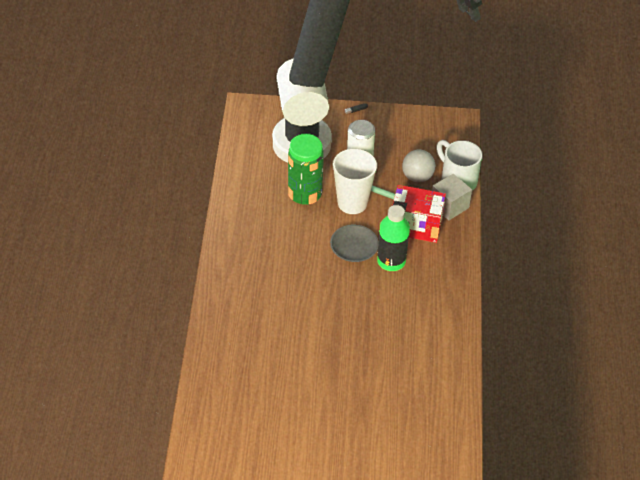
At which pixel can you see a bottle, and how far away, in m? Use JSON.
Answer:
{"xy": [393, 240], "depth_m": 2.493}

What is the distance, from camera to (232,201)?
2.670 m

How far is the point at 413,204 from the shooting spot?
257.2 cm

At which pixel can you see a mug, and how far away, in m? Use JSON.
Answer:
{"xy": [461, 161], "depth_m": 2.726}

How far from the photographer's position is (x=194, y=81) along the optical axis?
393.3 cm

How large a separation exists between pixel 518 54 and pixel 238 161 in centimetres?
156.4

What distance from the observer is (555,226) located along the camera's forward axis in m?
3.600

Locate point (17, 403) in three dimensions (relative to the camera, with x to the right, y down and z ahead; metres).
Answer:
(-0.729, 0.394, 3.202)

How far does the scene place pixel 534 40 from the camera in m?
4.082

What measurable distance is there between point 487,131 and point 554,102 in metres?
0.242

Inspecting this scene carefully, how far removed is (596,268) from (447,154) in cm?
98.2

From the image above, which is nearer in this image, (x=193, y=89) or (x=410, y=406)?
(x=410, y=406)

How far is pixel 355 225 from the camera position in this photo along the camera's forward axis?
2.613 metres

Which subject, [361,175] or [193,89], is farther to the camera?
[193,89]

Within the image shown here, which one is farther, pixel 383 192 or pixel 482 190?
pixel 482 190

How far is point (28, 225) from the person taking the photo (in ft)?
11.688

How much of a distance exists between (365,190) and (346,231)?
0.089 meters

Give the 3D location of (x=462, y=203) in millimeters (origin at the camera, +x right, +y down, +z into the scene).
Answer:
(283, -73, 2641)

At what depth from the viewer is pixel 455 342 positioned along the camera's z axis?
8.067 ft
